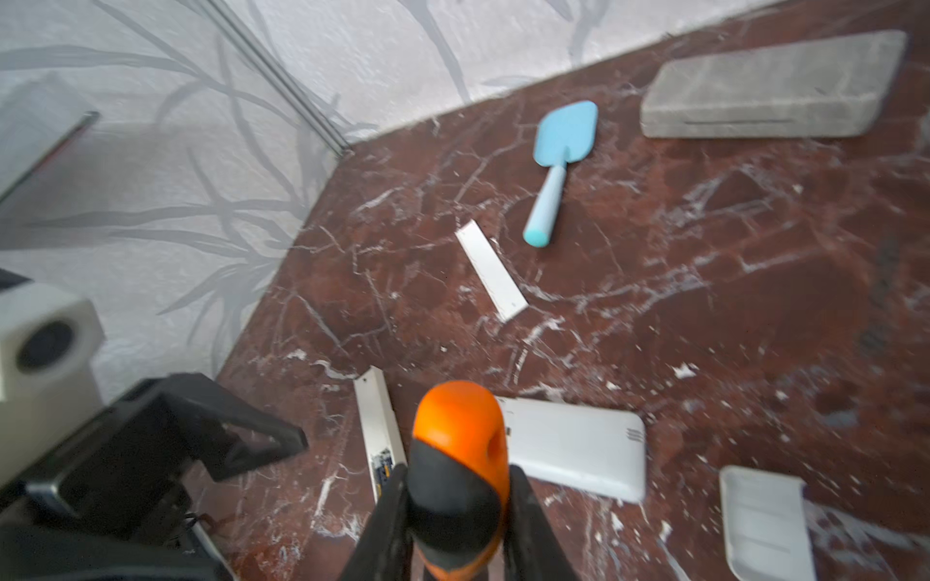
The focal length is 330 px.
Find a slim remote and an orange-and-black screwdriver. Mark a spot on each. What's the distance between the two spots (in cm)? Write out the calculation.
Slim remote: at (379, 427), depth ~ 33.3 cm
Orange-and-black screwdriver: at (456, 417), depth ~ 7.2 cm
Gap in the image plane ~ 12.7 cm
Depth gap = 33.3 - 7.2 = 26.1 cm
Distance = sqrt(gap in the image plane**2 + depth gap**2) = sqrt(12.7**2 + 26.1**2) = 29.0 cm
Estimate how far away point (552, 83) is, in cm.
48.5
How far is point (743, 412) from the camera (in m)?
0.215
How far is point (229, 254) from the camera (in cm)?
68.7
